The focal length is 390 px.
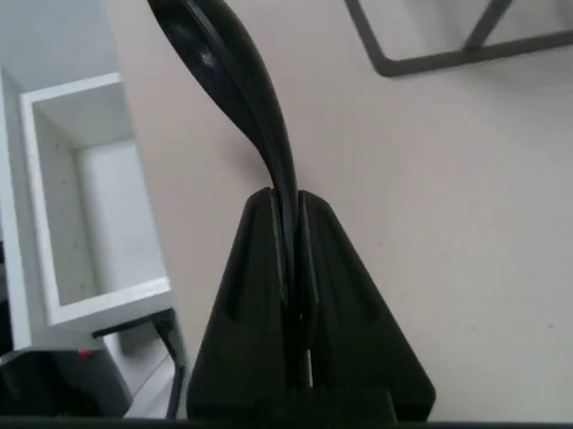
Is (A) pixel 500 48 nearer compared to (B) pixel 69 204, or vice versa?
(A) pixel 500 48

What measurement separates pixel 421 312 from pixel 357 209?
0.063 meters

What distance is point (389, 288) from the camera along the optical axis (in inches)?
8.11

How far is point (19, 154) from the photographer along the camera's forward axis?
1.577ft

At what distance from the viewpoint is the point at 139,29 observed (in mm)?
235

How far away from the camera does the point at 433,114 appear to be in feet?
0.816

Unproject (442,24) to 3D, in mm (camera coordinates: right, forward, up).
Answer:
(108, 276, 132)

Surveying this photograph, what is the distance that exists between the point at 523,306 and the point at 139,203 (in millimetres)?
556

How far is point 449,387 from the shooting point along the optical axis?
0.194 meters

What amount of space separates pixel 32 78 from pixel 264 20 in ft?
3.785

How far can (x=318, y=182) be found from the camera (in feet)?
0.721

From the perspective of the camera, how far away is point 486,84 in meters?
0.264

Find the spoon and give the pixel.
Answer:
(222,70)

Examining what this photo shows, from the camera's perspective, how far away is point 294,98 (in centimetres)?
23.6

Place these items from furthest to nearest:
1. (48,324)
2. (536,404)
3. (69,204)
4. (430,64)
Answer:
1. (69,204)
2. (48,324)
3. (430,64)
4. (536,404)

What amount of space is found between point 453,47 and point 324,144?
12.3 centimetres

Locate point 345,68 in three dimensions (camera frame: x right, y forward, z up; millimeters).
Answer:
(37, 249, 93)

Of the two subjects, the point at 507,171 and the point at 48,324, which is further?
the point at 48,324
